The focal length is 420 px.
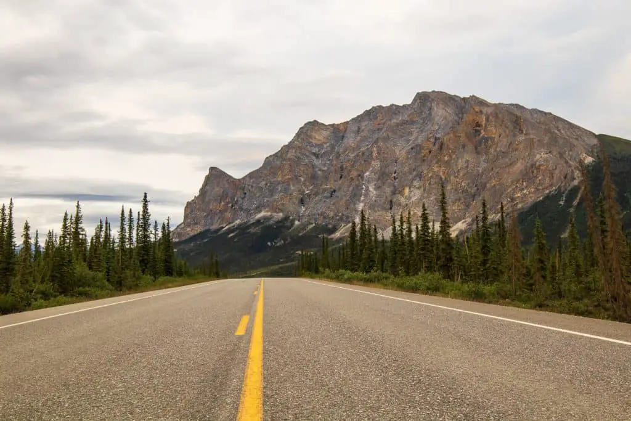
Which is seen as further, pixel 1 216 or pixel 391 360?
pixel 1 216

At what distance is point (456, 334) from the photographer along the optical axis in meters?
7.15

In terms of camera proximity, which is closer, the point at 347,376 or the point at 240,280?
the point at 347,376

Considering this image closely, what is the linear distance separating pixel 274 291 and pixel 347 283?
738 inches

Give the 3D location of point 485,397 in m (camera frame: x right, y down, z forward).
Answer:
(1.51, 1.66, 3.68)

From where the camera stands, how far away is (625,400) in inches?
143

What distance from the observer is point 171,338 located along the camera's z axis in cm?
697

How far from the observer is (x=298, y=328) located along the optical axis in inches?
311

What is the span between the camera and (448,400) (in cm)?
360

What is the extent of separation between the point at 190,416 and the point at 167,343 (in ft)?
11.6

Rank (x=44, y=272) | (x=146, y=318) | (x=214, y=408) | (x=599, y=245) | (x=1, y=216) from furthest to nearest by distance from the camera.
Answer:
(x=1, y=216), (x=44, y=272), (x=599, y=245), (x=146, y=318), (x=214, y=408)

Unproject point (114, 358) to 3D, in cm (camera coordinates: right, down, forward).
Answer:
(-264, 195, 547)

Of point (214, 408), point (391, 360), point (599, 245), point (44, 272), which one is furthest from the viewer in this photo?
point (44, 272)

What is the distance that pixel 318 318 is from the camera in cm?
927

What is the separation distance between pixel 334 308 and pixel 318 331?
4193 mm

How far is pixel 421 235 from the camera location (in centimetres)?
7044

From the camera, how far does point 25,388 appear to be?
13.8 feet

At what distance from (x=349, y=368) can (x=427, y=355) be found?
1.30 metres

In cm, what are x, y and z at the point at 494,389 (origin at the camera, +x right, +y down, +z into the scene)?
(169, 169, 392)

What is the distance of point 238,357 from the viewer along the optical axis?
530 cm

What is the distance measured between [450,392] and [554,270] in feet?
234

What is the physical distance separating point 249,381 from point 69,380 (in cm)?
198

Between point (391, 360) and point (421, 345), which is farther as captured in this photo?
point (421, 345)
